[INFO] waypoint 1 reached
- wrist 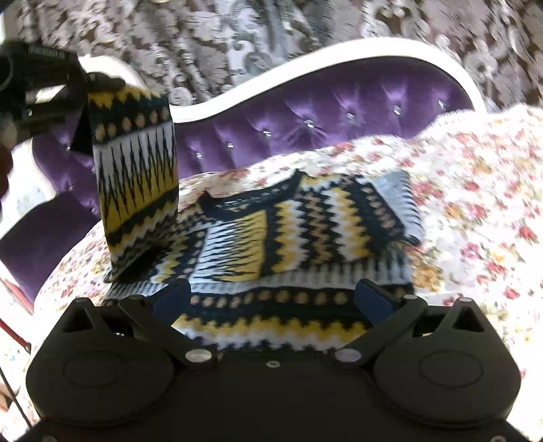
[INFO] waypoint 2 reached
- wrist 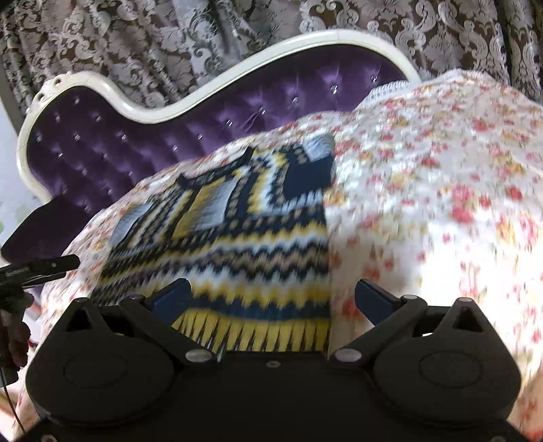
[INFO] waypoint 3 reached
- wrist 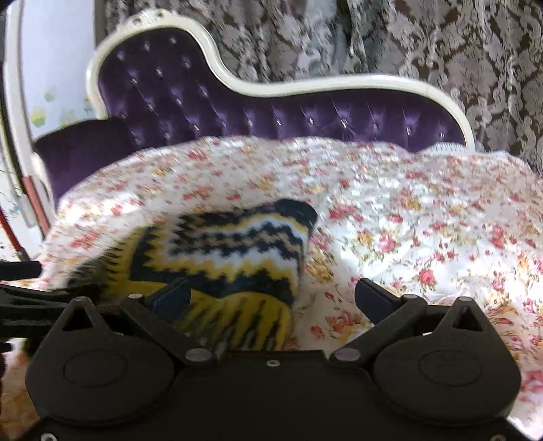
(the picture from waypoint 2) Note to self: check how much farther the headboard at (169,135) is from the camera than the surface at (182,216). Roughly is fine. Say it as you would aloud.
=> Twenty-eight centimetres
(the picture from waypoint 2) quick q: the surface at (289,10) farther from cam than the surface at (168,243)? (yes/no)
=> Yes
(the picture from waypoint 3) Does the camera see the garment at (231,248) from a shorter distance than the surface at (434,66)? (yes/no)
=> Yes
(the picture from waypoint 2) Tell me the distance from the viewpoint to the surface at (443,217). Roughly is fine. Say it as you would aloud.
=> Twenty centimetres
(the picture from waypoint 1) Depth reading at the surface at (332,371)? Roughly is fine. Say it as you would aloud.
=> Five centimetres
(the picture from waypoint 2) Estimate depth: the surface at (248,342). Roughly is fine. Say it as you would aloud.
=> Nineteen centimetres
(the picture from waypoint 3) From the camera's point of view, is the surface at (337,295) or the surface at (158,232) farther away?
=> The surface at (158,232)
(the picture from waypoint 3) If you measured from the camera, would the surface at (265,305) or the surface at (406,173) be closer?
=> The surface at (265,305)
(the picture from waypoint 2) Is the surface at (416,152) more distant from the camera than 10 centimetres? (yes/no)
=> Yes
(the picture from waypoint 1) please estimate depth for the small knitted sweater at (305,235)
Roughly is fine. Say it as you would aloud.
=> Twenty-six centimetres
